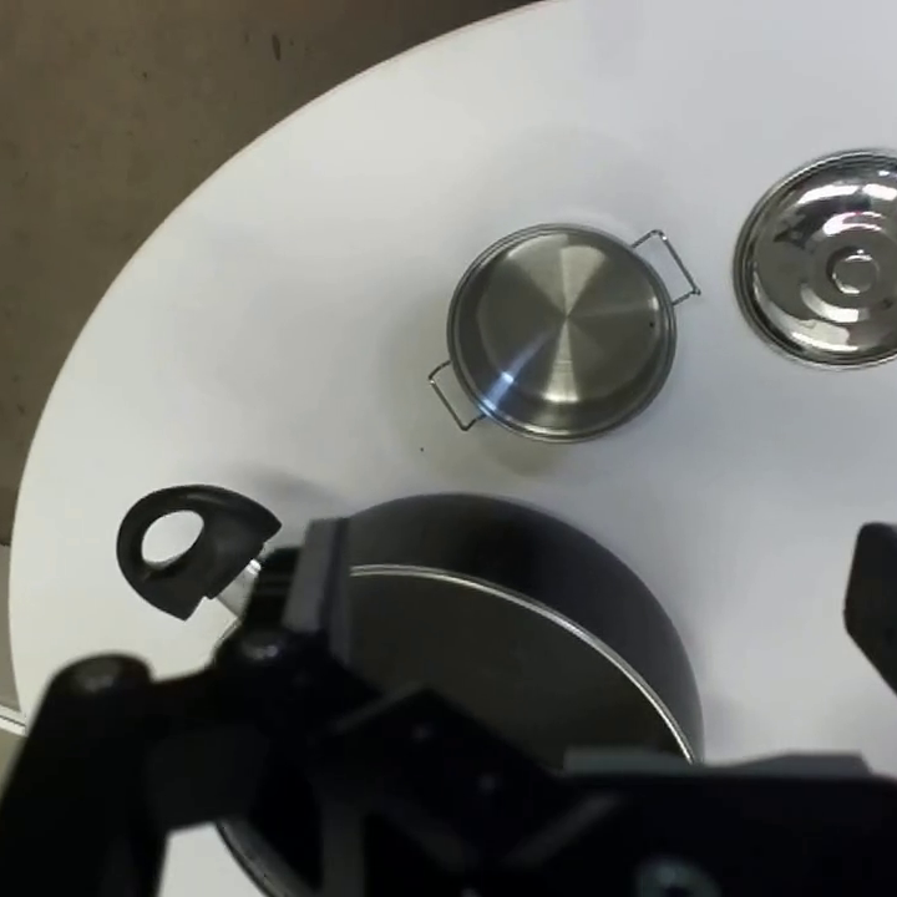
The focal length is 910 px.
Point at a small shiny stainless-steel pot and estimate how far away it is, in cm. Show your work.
Location: (563, 334)
Edge pixels: (447, 333), (675, 333)
Size in the image = 675 - 447 = 228 px
Physical size: about 10.6 cm
Distance = focal length * physical size / size in the image = 910 * 10.6 / 228 = 42.3 cm
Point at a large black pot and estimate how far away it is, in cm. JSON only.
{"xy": [579, 582], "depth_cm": 41.3}
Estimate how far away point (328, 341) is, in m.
0.491
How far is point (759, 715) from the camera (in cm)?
49.5
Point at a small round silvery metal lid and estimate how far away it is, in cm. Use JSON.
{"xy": [854, 259], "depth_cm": 39.6}
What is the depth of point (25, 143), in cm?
137.8
